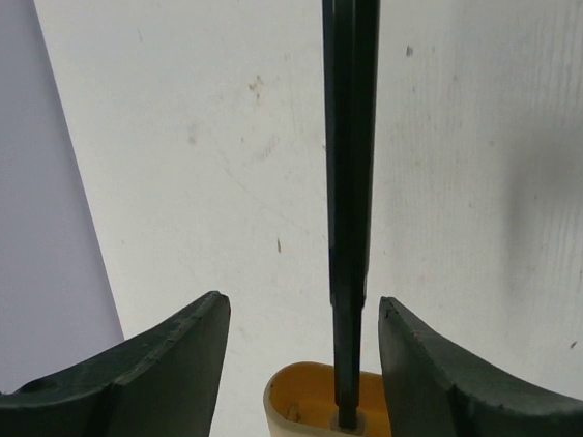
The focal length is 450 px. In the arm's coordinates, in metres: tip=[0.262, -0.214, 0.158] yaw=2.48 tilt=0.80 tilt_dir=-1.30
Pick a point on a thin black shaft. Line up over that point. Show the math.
Thin black shaft: pixel (351, 186)
Going straight down, the gripper lands at: (477, 197)
Offset right in the image ≈ 0.024 m (measured parallel to the ground, though from here the point appears left of the landing spot)
Offset up in the image ≈ 0.047 m
Image right, in the arm's axes = (cos(yaw), sin(yaw)) = (cos(2.48), sin(2.48)) = (-0.789, 0.614)
Image up, in the arm's axes = (-sin(yaw), cos(yaw)) = (-0.614, -0.789)
Move = offset right × image right + offset up × image up = 0.024 × (-0.789, 0.614) + 0.047 × (-0.614, -0.789) = (-0.048, -0.022) m
New position = tip + move = (0.262, -0.214) + (-0.048, -0.022) = (0.214, -0.236) m
Length of the move = √((-0.048)² + (-0.022)²) = 0.053 m
Lined up before the move (within 0.02 m)? 0.053 ≥ 0.02, so no
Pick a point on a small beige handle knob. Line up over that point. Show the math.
Small beige handle knob: pixel (320, 430)
Going straight down, the gripper lands at: (477, 197)
Offset right in the image ≈ 0.013 m (measured parallel to the ground, though from here the point appears left of the landing spot)
Offset up in the image ≈ -0.044 m
Image right, in the arm's axes = (cos(yaw), sin(yaw)) = (cos(2.48), sin(2.48)) = (-0.789, 0.614)
Image up, in the arm's axes = (-sin(yaw), cos(yaw)) = (-0.614, -0.789)
Move = offset right × image right + offset up × image up = 0.013 × (-0.789, 0.614) + (-0.044) × (-0.614, -0.789) = (0.017, 0.043) m
New position = tip + move = (0.262, -0.214) + (0.017, 0.043) = (0.279, -0.171) m
Length of the move = √(0.017² + 0.043²) = 0.046 m
Lined up before the move (within 0.02 m)? 0.046 ≥ 0.02, so no
